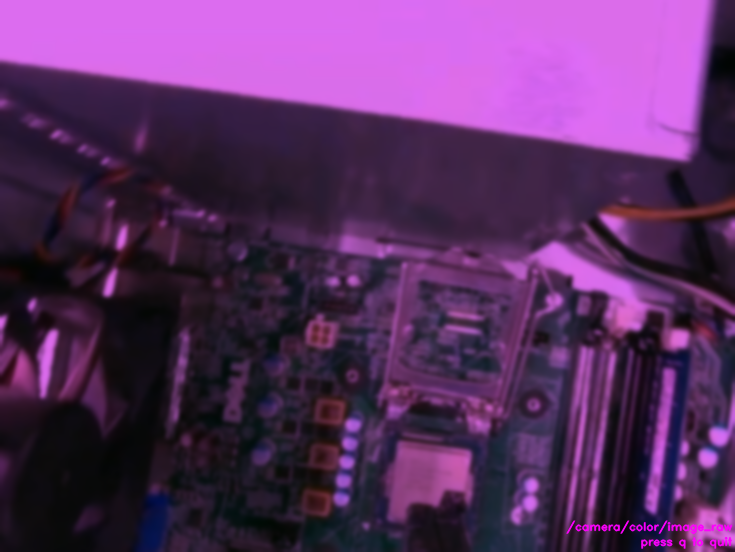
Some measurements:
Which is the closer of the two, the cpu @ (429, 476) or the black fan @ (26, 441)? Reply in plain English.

Depth-wise, of the cpu @ (429, 476) and the black fan @ (26, 441), the nearer is the black fan.

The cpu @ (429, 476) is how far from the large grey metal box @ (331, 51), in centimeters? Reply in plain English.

The large grey metal box @ (331, 51) and the cpu @ (429, 476) sit about 17.4 cm from each other.

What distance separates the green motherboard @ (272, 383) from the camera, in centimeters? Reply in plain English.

Relative to the camera, the green motherboard @ (272, 383) sits at a depth of 23.7 cm.

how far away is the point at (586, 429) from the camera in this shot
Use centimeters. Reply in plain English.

The range from the camera to the point at (586, 429) is 22.3 cm.

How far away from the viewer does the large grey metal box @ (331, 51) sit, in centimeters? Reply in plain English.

The depth at the large grey metal box @ (331, 51) is 10.0 cm.

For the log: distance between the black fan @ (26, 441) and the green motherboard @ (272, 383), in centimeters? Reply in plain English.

The 3D distance between the black fan @ (26, 441) and the green motherboard @ (272, 383) comes to 11.4 cm.

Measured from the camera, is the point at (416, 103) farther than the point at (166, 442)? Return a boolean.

False

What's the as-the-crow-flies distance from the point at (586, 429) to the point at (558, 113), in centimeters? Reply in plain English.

The 3D distance between the point at (586, 429) and the point at (558, 113) comes to 16.5 cm.

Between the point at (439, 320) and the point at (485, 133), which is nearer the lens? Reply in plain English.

Comparing how far the point at (485, 133) and the point at (439, 320) are from the camera, the nearer is the point at (485, 133).

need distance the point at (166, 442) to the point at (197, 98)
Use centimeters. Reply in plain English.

The actual distance between the point at (166, 442) and the point at (197, 98) is close to 17.0 cm.

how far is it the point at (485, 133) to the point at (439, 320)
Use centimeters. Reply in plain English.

As the crow flies, the point at (485, 133) to the point at (439, 320) is 14.3 cm.

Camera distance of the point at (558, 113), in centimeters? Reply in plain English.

In this image, the depth of the point at (558, 113) is roughly 9.6 cm.

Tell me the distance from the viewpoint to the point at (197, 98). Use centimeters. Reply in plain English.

The camera is separated from the point at (197, 98) by 10.8 cm.

